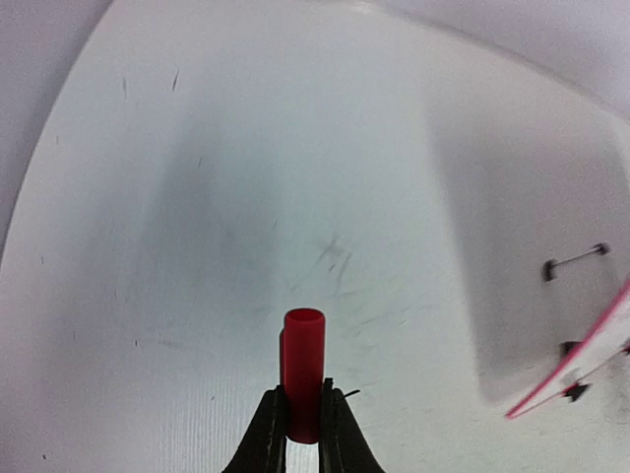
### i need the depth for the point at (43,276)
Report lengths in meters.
I'd estimate 0.258 m.

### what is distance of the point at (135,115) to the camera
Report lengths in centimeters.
31.5 cm, roughly.

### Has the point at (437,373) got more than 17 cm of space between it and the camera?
Yes

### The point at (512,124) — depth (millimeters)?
Close to 388 mm.

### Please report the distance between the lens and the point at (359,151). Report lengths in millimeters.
I'd estimate 336 mm.

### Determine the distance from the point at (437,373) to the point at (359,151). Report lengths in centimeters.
I'd say 23.5 cm.

